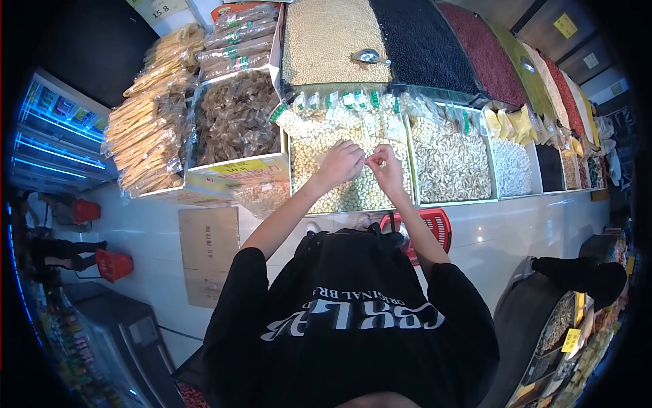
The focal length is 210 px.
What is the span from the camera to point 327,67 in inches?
24.47

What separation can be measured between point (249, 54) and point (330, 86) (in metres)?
0.435

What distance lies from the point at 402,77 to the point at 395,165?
0.416 metres

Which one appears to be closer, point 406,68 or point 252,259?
point 252,259

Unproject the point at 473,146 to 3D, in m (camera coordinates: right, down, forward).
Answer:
(0.621, -0.238, 0.719)

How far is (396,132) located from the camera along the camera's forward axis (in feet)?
2.073

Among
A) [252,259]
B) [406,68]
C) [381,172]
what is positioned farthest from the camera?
[406,68]

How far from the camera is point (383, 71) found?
2.083 ft

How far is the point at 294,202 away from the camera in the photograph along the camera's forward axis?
41.7cm

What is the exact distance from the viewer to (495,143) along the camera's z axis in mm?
746

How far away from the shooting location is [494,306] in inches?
65.04

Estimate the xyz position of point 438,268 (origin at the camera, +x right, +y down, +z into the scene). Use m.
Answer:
(0.224, 0.135, 0.373)

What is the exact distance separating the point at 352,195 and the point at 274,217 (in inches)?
12.89

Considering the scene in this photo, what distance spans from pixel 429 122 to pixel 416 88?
14.4 centimetres

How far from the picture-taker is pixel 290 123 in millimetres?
652

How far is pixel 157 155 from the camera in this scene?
0.548 meters

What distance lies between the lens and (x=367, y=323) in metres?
0.223

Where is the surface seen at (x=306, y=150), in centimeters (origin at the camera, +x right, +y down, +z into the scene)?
(-7.8, -17.5, 68.8)

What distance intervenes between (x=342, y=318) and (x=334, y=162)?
1.024 feet

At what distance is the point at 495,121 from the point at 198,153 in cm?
131.6

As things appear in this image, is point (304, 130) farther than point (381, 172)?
Yes

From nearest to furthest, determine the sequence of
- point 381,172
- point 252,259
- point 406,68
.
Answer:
point 252,259
point 381,172
point 406,68
